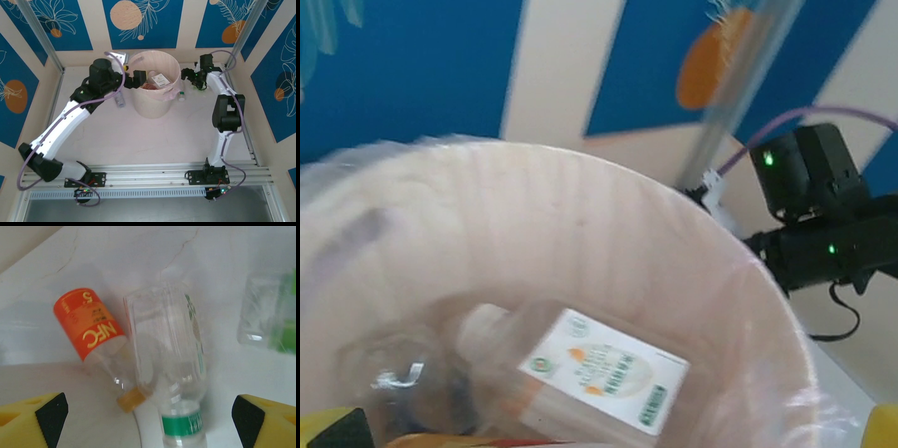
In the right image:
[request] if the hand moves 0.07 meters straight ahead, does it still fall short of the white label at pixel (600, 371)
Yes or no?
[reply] Yes.
